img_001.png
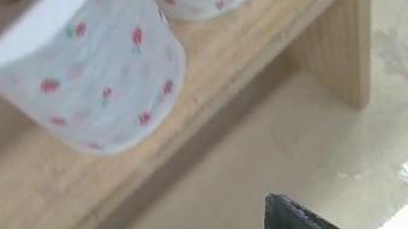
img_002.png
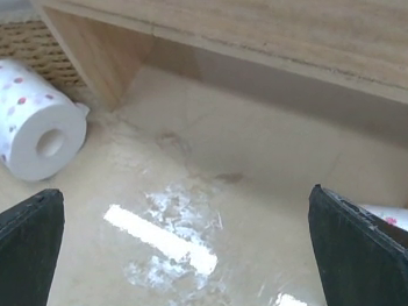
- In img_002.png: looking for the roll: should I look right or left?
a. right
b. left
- b
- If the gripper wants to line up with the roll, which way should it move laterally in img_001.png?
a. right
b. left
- b
